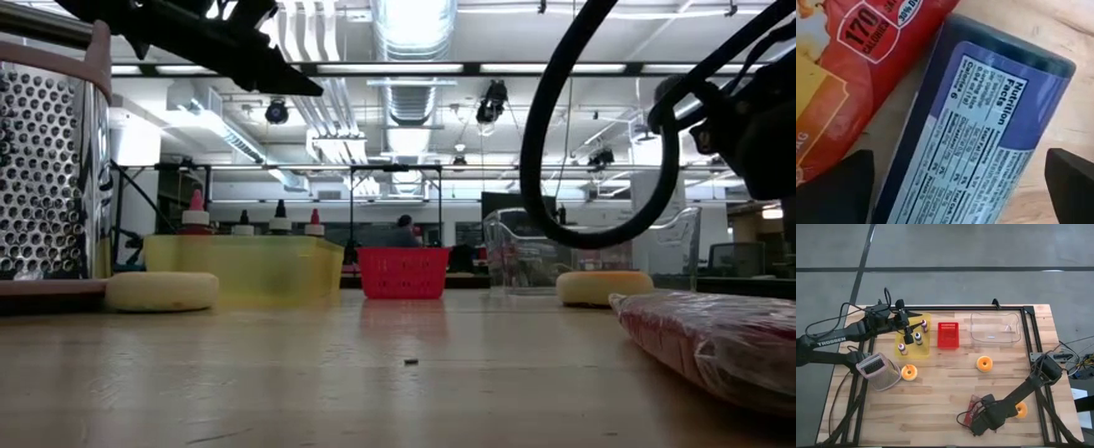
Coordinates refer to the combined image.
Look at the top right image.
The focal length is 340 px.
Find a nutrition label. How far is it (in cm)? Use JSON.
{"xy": [962, 164], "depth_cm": 8.0}
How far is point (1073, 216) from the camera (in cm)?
8.9
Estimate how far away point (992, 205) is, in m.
0.085
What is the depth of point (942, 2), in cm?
8.8
